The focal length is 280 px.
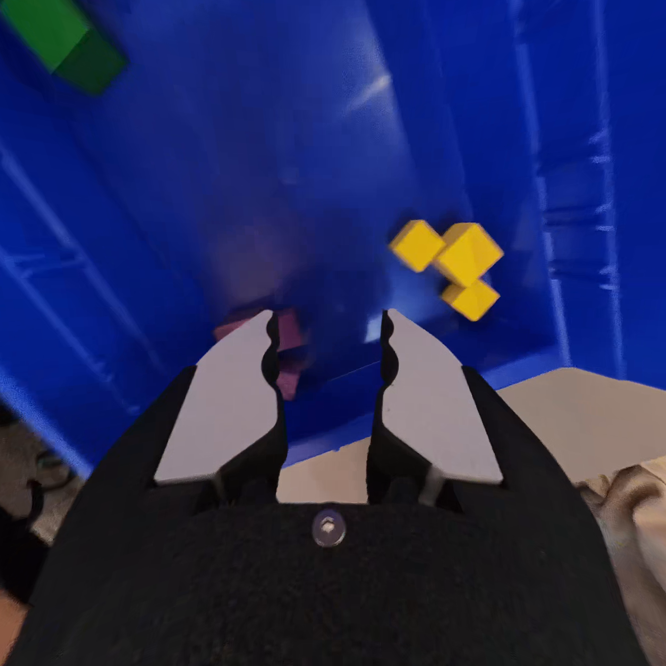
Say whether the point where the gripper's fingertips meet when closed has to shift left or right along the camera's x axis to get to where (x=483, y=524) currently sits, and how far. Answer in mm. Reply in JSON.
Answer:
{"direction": "right", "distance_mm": 30}

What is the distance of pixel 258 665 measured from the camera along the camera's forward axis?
36 millimetres

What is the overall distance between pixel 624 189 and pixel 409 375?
0.095 m

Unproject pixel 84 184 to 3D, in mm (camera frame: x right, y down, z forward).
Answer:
(-124, -74, 140)

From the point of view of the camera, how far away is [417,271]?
158 mm

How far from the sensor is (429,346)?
3.93 inches

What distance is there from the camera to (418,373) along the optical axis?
89 mm

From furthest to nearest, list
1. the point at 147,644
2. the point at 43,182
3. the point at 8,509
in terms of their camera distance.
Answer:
the point at 8,509 > the point at 43,182 > the point at 147,644

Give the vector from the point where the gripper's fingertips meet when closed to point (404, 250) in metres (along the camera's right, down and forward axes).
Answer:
(0.040, -0.036, 0.010)

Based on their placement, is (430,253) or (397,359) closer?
(397,359)

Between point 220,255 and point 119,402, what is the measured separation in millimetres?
97

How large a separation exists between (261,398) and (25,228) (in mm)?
118

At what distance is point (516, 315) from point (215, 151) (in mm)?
198

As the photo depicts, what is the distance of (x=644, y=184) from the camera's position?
8.7cm

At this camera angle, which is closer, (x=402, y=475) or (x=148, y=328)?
(x=402, y=475)

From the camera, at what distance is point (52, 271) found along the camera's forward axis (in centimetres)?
11.2

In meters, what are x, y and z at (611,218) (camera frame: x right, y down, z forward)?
(0.099, -0.041, 0.099)

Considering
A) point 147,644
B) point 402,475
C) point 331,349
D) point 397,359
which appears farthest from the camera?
point 331,349

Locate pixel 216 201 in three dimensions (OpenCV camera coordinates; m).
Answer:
(-0.068, -0.077, 0.163)

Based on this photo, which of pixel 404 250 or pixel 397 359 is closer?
pixel 397 359

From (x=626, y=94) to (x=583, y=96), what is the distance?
0.042 ft

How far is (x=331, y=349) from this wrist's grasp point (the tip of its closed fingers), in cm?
5.9

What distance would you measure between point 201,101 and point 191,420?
0.164m

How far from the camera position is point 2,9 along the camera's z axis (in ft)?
0.368

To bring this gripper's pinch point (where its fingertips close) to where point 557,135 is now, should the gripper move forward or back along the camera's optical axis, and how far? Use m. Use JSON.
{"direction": "back", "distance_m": 0.039}

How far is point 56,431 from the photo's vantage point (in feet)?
0.317

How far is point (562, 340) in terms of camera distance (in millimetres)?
145
